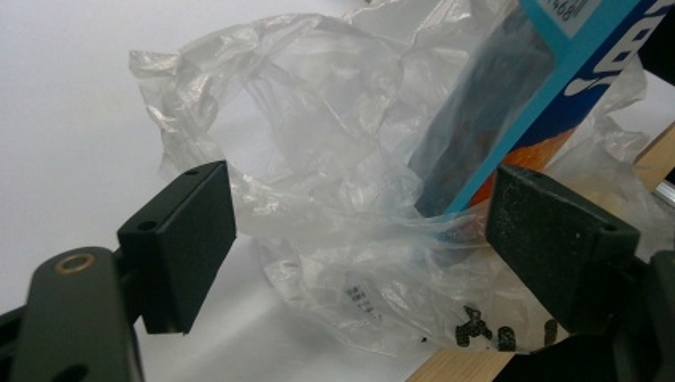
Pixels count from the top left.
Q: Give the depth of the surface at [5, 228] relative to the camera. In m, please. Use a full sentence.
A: In camera coordinates, the surface at [5, 228] has a depth of 0.18 meters.
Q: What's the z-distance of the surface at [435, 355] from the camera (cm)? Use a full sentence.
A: In camera coordinates, the surface at [435, 355] has a depth of 18 centimeters.
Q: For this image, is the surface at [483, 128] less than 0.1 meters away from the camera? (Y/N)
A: N
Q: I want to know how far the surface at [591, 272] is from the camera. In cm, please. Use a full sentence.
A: From the lens, the surface at [591, 272] is about 7 centimeters away.
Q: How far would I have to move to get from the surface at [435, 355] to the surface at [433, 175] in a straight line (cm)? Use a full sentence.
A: The actual distance between the surface at [435, 355] and the surface at [433, 175] is close to 9 centimeters.
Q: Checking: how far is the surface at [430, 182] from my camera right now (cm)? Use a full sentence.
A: The estimated depth of the surface at [430, 182] from the camera is 18 centimeters.
